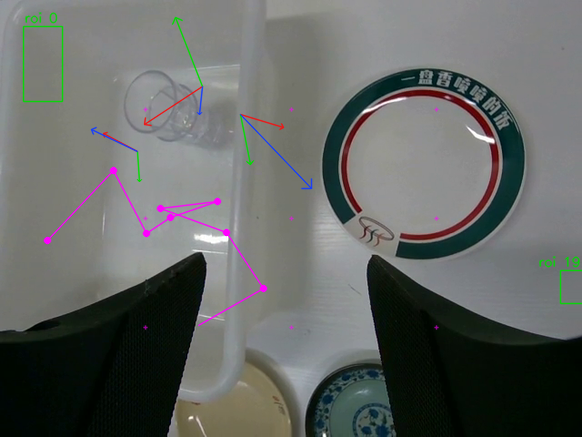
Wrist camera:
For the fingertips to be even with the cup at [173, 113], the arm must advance 22.8 centimetres.
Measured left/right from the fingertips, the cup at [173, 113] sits 12.3 centimetres to the left.
